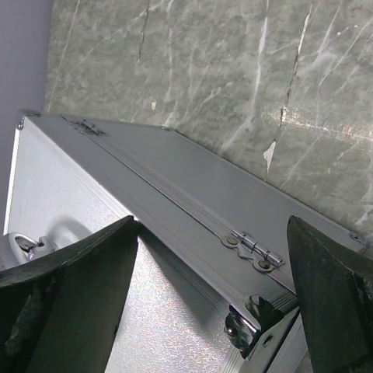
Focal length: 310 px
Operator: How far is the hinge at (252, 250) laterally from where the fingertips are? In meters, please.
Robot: 0.021 m to the right
